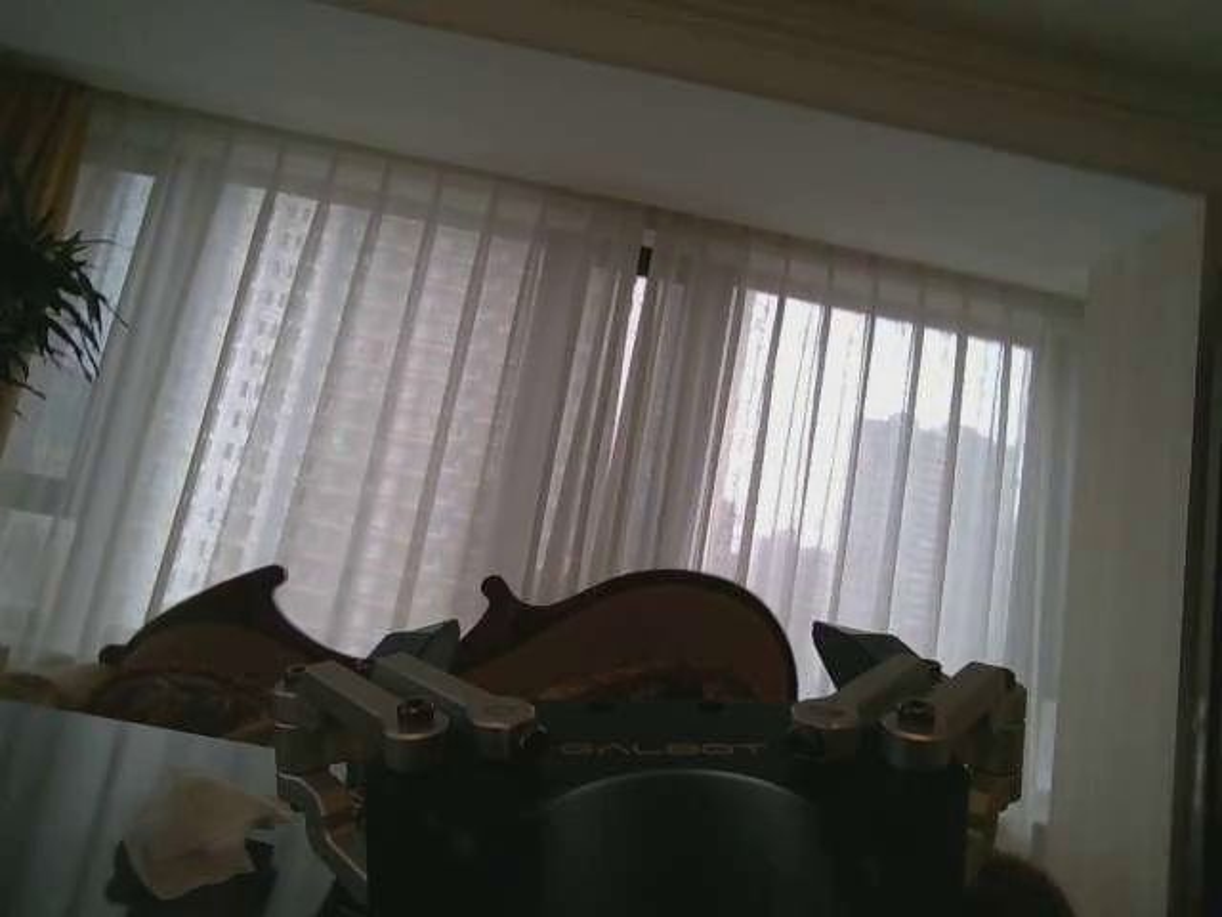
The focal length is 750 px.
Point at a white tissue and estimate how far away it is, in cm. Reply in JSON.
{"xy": [184, 841], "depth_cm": 40.3}
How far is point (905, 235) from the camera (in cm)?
235.0
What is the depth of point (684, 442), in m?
2.587
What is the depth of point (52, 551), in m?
2.347
